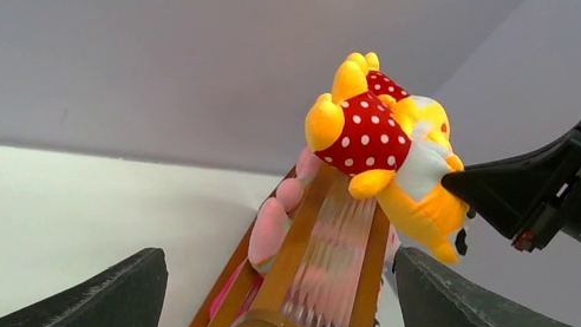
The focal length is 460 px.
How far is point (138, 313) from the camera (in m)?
0.123
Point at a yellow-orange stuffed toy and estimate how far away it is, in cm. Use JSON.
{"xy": [396, 163], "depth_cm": 40.9}
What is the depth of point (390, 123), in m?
0.416
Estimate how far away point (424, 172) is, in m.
0.410
